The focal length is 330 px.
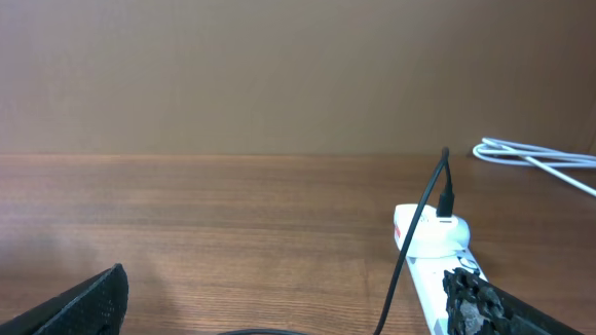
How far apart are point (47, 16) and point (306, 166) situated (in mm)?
513

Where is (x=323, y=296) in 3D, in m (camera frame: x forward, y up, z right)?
(0.332, -0.128, 0.025)

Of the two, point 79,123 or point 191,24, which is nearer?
point 191,24

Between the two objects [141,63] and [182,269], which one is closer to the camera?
[182,269]

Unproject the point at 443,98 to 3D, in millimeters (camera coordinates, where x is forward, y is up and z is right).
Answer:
(596, 123, 258)

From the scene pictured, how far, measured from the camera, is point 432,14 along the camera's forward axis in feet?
1.755

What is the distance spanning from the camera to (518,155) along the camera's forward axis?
60.6cm

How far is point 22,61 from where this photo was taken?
583 millimetres

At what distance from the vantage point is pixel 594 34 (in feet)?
1.783

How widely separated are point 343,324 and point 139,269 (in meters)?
0.228

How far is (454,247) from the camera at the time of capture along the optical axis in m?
0.342

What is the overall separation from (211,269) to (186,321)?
6.7cm

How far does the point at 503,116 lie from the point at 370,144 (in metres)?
0.240

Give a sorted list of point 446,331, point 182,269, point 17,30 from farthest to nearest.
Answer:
point 17,30
point 182,269
point 446,331

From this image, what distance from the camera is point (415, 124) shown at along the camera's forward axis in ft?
2.034

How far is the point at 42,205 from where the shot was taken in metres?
0.486

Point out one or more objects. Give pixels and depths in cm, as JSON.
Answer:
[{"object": "socket", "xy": [446, 262], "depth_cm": 33.5}]

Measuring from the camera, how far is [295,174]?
573mm
